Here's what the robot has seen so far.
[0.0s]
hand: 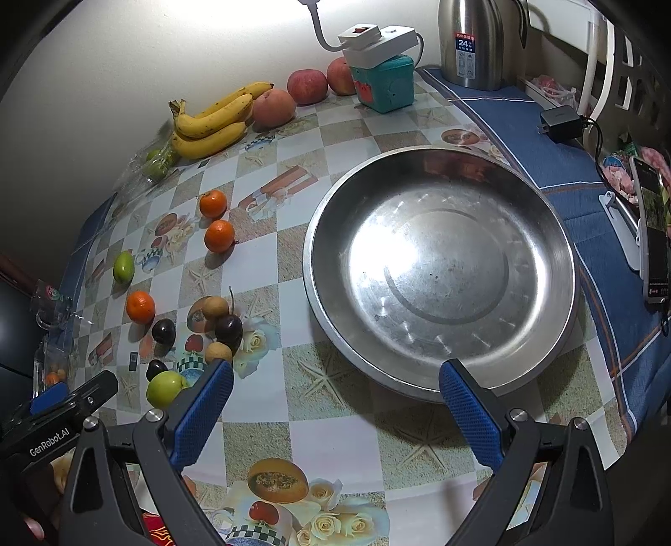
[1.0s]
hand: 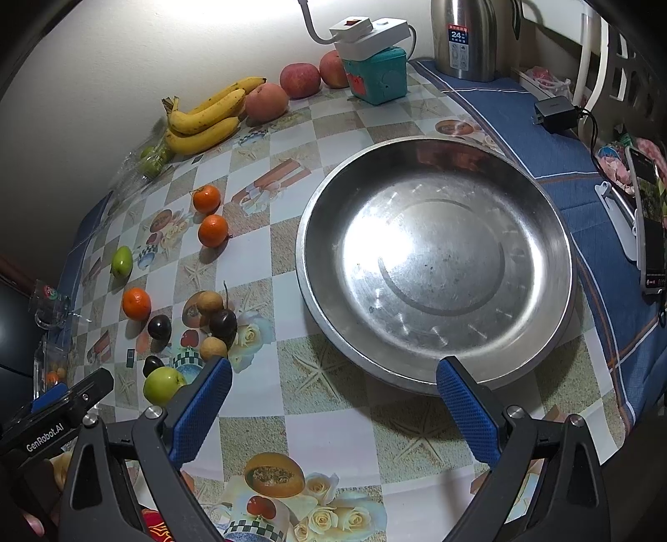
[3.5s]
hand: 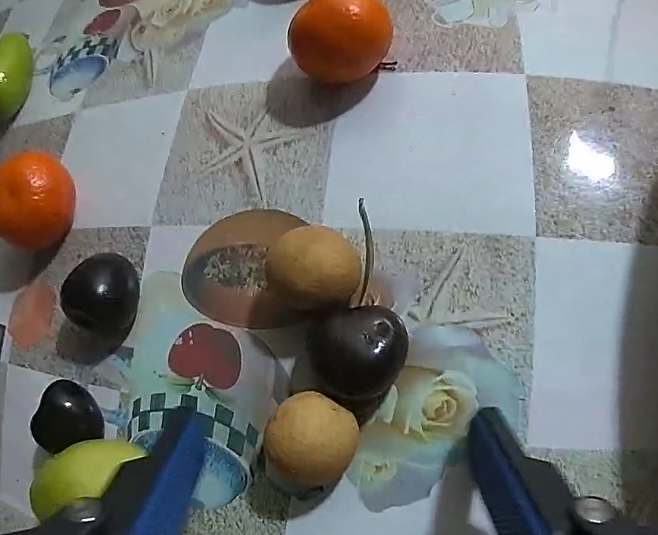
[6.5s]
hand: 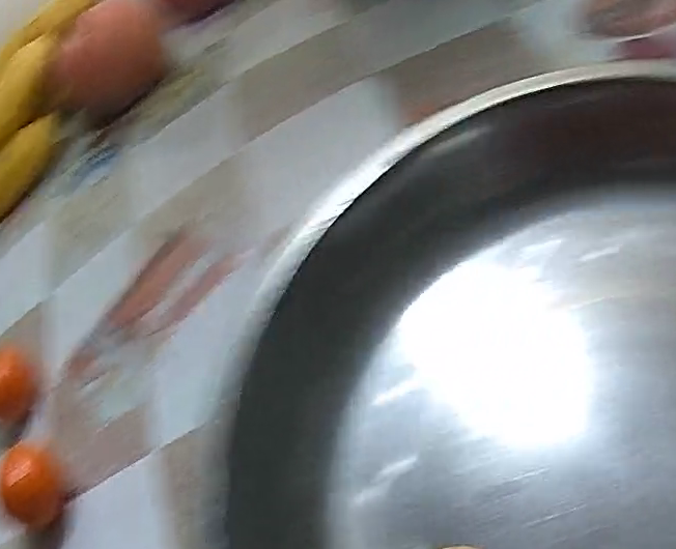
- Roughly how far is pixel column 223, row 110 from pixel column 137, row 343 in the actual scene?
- Around 128 millimeters.
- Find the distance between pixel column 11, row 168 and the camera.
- Around 385 millimeters.
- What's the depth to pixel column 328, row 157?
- Around 262 millimeters.
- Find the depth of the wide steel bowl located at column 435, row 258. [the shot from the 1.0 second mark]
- Around 201 millimeters.
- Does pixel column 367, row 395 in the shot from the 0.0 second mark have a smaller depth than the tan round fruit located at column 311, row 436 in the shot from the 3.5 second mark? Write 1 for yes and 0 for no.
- 0
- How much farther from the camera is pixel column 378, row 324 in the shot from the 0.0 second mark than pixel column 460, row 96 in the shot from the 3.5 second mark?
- 42 millimeters.
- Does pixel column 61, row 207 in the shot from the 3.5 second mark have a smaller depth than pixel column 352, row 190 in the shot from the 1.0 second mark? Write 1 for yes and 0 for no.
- 1
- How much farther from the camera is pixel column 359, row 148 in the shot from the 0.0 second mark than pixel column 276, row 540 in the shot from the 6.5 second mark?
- 117 millimeters.
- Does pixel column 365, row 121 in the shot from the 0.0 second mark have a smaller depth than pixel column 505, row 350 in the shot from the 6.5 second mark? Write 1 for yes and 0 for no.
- 0
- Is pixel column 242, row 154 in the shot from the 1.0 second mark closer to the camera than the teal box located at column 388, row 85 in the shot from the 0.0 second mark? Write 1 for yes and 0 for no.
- 0
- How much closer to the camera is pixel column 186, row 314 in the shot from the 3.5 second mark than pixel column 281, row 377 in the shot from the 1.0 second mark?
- 36 millimeters.
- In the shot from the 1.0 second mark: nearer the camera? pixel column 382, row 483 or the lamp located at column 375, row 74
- Pixel column 382, row 483.
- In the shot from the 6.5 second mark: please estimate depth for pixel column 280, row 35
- Around 337 millimeters.
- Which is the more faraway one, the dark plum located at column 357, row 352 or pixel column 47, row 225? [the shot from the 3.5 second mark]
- Pixel column 47, row 225.
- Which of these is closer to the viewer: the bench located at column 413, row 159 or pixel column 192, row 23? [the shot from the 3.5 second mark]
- The bench located at column 413, row 159.
